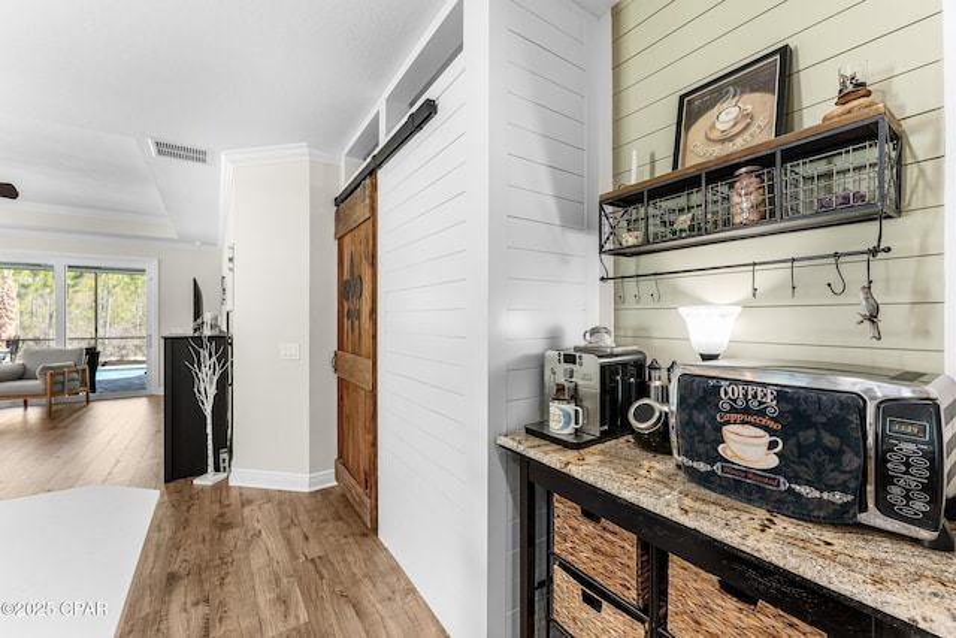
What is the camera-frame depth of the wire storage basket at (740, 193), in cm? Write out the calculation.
Opposite edges: (706, 196), (773, 196)
Actual span across the view ≈ 19.1 cm
Span in the image = 773 − 706 = 67 px
Focal length ≈ 440 px
Distance from the camera = focal length × actual span / span in the image = 440 × 19.1 / 67 = 125.4 cm
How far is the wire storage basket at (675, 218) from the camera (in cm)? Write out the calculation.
Opposite edges: (700, 187), (650, 242)
Actual span across the view ≈ 25.9 cm
Span in the image = √((700 − 650)² + (242 − 187)²) = 74 px
Distance from the camera = focal length × actual span / span in the image = 440 × 25.9 / 74 = 154.0 cm
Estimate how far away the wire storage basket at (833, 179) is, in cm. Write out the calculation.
Opposite edges: (781, 182), (899, 177)
Actual span across the view ≈ 31.3 cm
Span in the image = √((899 − 781)² + (182 − 177)²) = 118 px
Distance from the camera = focal length × actual span / span in the image = 440 × 31.3 / 118 = 116.7 cm
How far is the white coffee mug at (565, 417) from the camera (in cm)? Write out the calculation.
Opposite edges: (548, 417), (583, 417)
Actual span across the view ≈ 11.8 cm
Span in the image = 583 − 548 = 35 px
Distance from the camera = focal length × actual span / span in the image = 440 × 11.8 / 35 = 148.3 cm
